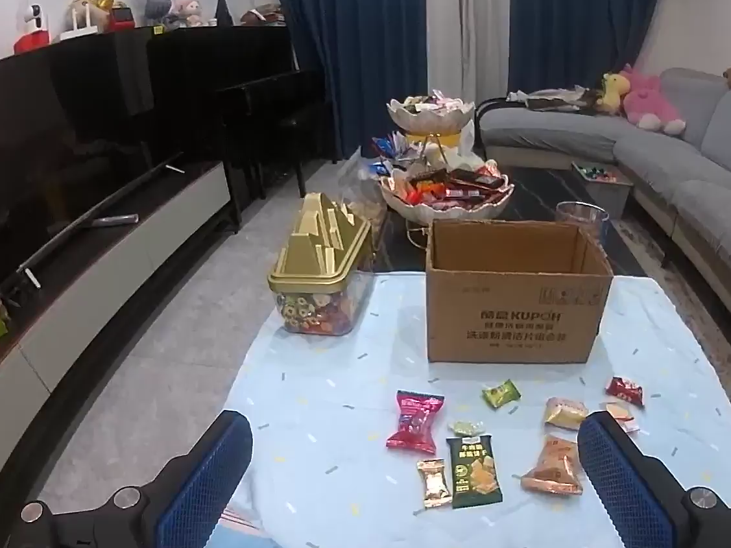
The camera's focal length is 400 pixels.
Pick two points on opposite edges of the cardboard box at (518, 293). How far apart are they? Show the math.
Physical size ≈ 20.5 cm
Edge pixels: (518, 362), (519, 221)
Size in pixels = √((519 − 518)² + (362 − 221)²) = 141 px
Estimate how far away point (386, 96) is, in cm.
253.7
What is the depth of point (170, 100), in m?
1.492
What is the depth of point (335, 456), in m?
0.430
